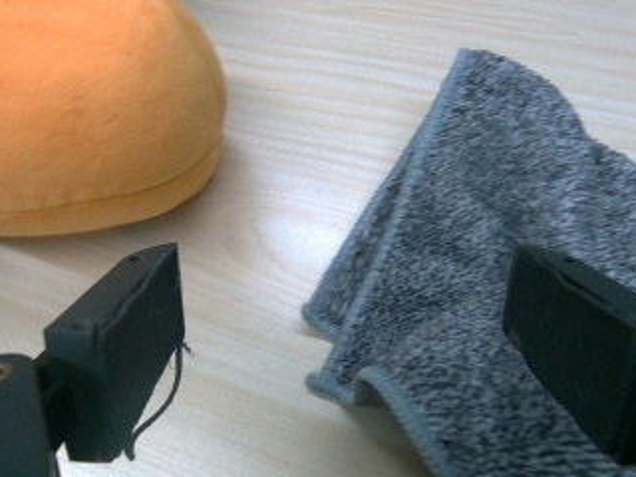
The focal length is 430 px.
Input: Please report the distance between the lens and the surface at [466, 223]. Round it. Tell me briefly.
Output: Maybe 16 cm.
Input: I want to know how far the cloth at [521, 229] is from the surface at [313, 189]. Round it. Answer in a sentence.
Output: It's about 9 cm.
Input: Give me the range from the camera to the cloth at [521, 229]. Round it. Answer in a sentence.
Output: The camera is 15 cm from the cloth at [521, 229].
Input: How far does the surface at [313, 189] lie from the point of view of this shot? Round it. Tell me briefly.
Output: 20 cm or so.
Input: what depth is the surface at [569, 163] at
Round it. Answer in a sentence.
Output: I'd say 15 cm.
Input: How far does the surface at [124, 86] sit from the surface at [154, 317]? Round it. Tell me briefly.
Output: Around 8 cm.
